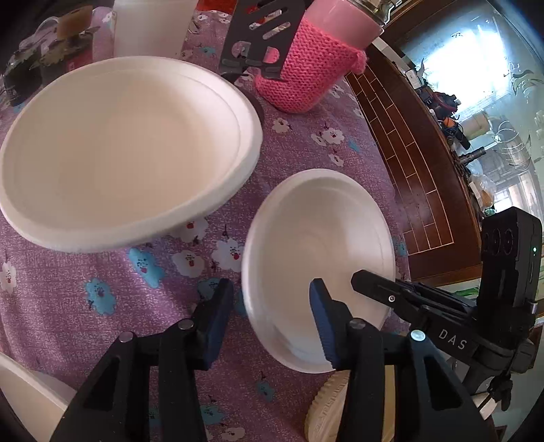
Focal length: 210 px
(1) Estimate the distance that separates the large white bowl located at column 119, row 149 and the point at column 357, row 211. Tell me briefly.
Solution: Best guess: 182 millimeters.
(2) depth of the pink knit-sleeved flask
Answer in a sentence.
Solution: It's about 142 millimeters away.
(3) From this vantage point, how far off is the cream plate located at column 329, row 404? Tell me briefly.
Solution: Depth: 114 millimeters.
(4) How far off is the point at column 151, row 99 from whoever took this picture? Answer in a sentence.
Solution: It's roughly 111 millimeters from the lens.
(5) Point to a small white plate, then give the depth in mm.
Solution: column 316, row 258, 152 millimeters
